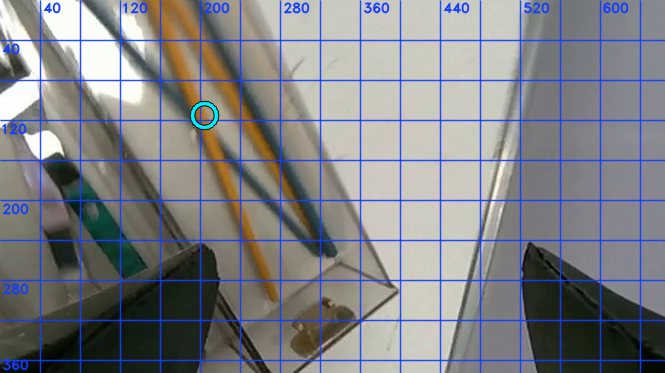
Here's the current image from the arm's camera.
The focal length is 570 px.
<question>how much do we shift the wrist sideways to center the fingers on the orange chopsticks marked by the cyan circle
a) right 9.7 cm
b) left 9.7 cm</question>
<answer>b</answer>
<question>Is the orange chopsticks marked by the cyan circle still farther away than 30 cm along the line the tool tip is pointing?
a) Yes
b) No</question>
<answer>b</answer>
